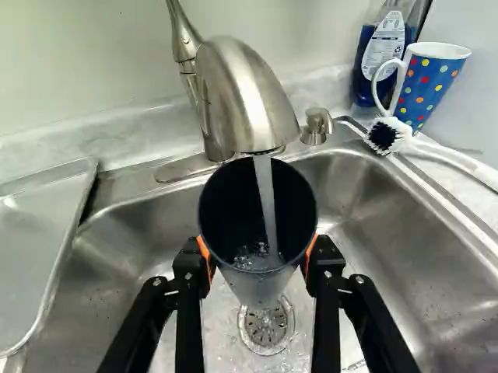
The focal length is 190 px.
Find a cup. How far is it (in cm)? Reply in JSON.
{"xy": [429, 67], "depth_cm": 27.1}
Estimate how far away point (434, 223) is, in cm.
26.5
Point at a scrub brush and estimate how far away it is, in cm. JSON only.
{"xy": [390, 136], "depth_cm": 31.2}
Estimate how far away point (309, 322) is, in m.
0.364
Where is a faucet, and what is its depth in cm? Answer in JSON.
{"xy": [239, 100], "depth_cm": 10.8}
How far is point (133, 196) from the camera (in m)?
0.333
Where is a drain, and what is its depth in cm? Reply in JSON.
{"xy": [267, 328], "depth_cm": 36.5}
